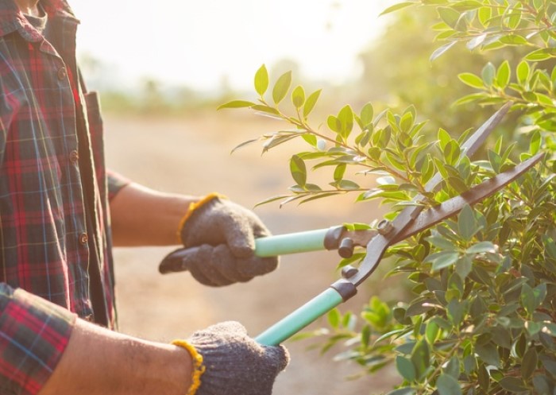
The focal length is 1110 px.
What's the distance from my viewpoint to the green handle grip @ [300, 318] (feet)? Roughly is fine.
Approx. 4 feet.

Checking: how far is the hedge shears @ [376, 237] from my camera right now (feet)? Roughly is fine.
Approx. 5 feet.

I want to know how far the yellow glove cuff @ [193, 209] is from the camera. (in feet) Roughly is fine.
Approx. 6 feet.

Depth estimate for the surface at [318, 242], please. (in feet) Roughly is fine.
Approx. 5 feet.

